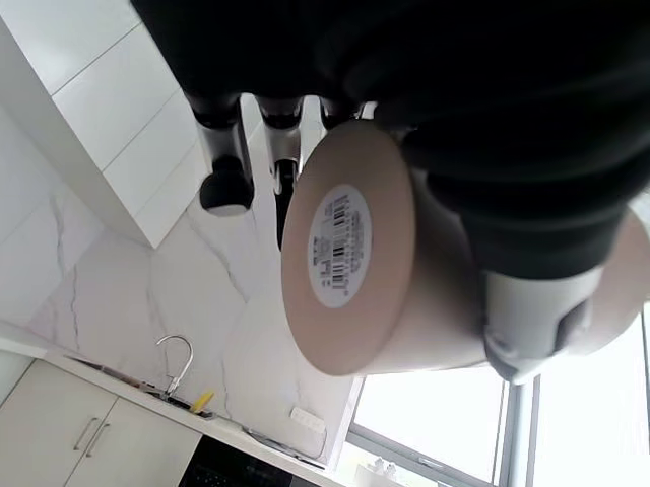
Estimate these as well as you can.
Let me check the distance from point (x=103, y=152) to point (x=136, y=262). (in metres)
approximately 0.71 m

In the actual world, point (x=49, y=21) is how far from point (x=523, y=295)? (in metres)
approximately 1.29 m

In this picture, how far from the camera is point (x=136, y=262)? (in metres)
approximately 1.74 m

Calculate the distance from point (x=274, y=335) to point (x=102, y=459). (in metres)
approximately 0.85 m

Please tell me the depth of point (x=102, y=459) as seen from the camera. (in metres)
approximately 1.21 m

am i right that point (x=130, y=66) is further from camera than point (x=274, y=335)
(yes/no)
no

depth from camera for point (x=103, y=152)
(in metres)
approximately 1.20 m

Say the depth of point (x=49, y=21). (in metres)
approximately 0.84 m

